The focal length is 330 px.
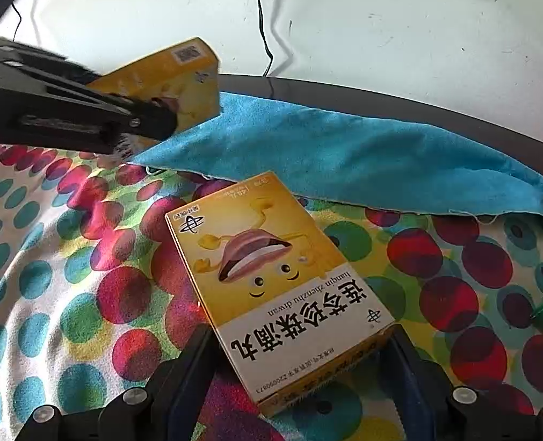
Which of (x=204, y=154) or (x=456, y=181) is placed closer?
(x=456, y=181)

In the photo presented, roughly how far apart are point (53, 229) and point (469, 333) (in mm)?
227

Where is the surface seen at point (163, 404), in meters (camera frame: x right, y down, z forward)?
(-0.028, 0.046, 0.071)

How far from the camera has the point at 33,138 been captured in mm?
99

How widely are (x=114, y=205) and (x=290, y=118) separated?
5.06 inches

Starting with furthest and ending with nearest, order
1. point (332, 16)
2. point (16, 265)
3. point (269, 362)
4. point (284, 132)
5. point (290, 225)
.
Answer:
point (332, 16)
point (284, 132)
point (16, 265)
point (290, 225)
point (269, 362)

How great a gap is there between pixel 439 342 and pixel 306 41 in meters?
0.256

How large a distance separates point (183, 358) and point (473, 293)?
125mm

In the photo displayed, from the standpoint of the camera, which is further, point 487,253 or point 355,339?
point 487,253

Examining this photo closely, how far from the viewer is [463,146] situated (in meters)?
0.181

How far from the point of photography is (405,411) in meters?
0.079

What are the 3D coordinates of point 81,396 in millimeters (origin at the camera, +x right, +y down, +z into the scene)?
(-81, 70, 107)

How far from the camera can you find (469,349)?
11.0 cm

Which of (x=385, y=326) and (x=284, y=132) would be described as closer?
(x=385, y=326)

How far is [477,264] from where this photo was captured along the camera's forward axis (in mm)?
138

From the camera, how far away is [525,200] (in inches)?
5.92

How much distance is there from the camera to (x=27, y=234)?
17.4cm

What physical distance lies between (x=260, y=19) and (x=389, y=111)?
0.140 metres

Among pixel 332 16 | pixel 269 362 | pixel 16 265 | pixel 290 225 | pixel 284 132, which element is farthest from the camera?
pixel 332 16

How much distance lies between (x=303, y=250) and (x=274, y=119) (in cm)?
13.6

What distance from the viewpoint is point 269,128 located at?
21.9 cm

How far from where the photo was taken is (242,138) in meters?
0.215

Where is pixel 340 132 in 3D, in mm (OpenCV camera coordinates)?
(44, -57, 205)
